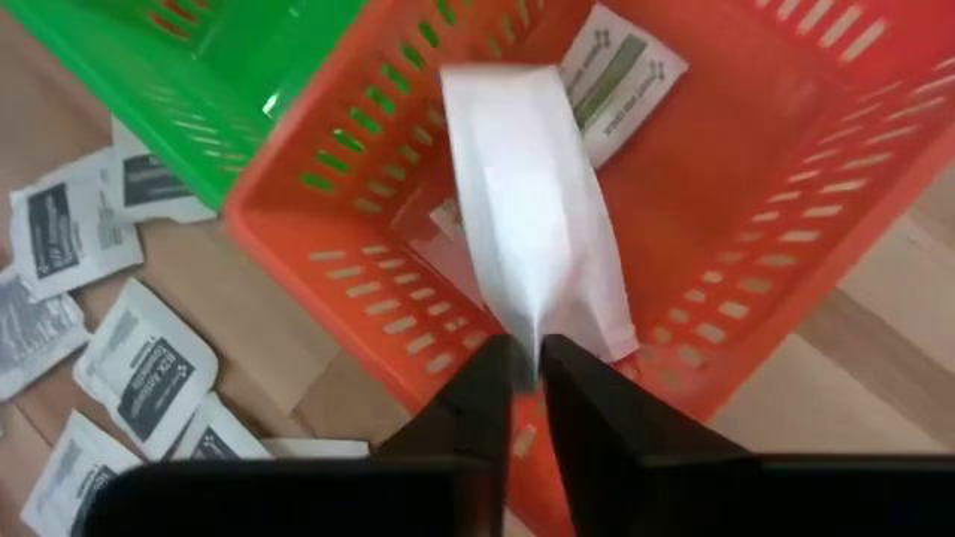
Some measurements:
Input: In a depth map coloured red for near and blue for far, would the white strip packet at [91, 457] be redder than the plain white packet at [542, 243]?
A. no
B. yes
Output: A
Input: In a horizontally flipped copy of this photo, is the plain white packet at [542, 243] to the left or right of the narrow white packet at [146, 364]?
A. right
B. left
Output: B
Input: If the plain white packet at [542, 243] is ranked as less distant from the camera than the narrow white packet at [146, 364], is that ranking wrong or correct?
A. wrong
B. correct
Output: B
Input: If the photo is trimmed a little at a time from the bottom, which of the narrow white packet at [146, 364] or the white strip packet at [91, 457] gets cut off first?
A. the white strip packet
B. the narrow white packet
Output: A
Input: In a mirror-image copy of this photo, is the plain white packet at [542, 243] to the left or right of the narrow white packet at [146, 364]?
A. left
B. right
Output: A
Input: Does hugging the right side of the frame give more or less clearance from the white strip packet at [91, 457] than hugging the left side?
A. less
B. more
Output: B
